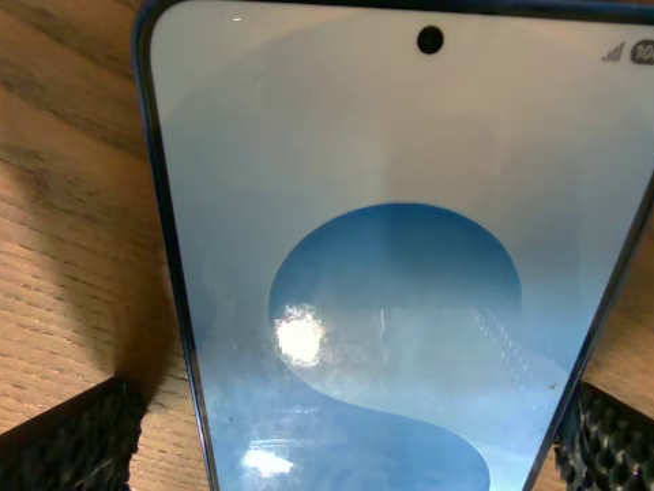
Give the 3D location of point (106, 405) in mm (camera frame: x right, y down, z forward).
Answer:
(-42, 30, 86)

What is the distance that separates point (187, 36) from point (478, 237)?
5.4 cm

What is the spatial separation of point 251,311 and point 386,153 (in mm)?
38

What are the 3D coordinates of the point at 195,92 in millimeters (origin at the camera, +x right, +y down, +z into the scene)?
(-19, -22, 66)

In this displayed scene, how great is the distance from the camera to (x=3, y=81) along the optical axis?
0.067 meters

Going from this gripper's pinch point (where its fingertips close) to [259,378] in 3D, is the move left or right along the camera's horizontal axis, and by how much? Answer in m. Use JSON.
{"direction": "left", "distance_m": 0.018}

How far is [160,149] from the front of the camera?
0.070 m

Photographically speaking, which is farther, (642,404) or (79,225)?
(642,404)

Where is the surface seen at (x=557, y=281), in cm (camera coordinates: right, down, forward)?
(4.2, 0.7, 7.8)

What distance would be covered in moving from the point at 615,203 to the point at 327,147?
0.049m

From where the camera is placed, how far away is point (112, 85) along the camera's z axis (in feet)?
0.220

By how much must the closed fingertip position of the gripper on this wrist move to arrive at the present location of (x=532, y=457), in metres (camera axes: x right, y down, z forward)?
(0.043, 0.015, 0.004)

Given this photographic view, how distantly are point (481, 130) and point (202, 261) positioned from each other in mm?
51

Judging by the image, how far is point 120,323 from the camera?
0.293 feet

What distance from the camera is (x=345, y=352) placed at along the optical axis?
86 millimetres

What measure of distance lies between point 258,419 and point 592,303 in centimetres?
7.1

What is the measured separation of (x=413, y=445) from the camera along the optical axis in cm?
9.7

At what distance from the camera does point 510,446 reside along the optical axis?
9.7 centimetres

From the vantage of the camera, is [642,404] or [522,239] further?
[642,404]

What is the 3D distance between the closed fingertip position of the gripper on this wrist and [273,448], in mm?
20

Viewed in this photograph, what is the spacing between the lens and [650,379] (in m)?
0.097

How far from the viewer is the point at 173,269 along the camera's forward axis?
0.266 ft

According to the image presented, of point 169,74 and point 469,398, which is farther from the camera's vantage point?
point 469,398
